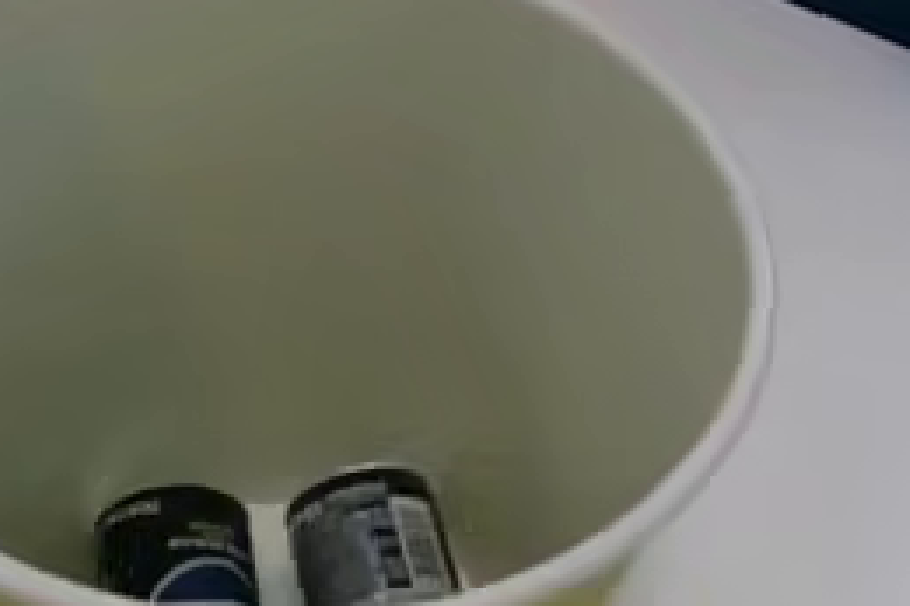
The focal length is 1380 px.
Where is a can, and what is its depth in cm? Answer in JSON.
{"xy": [351, 541], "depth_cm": 43.3}
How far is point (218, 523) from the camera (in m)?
0.45
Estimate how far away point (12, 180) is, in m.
0.35
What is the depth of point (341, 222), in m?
0.42
